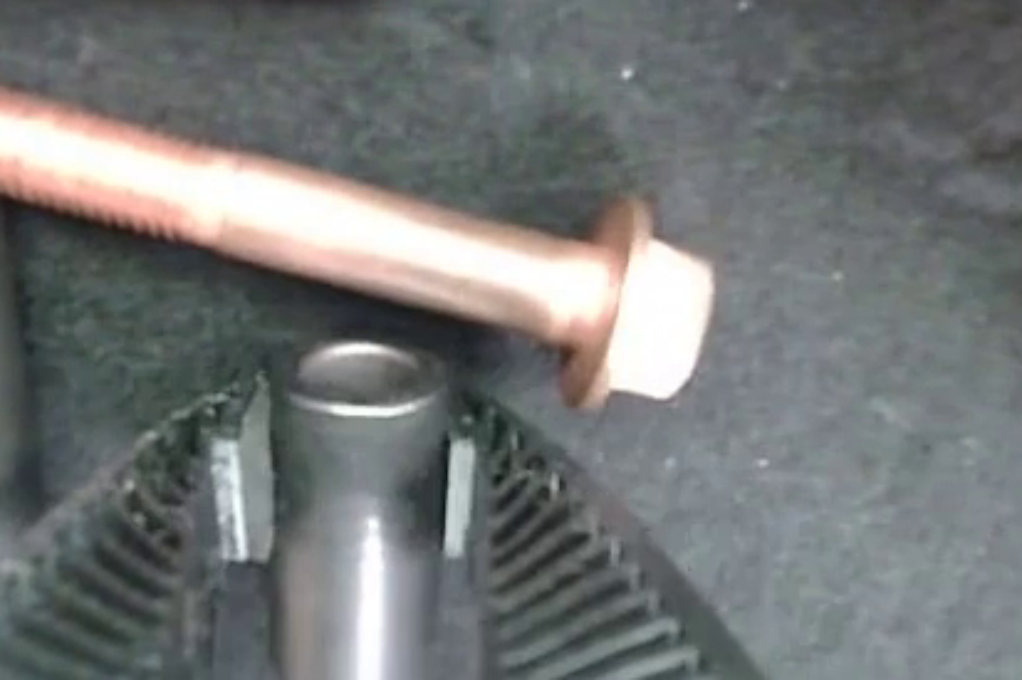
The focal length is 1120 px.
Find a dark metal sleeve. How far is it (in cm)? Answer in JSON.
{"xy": [360, 527], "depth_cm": 11.8}
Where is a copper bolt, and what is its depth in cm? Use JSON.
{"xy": [300, 231], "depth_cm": 12.5}
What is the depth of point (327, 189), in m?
0.126
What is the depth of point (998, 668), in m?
0.153
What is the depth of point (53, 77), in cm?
13.3
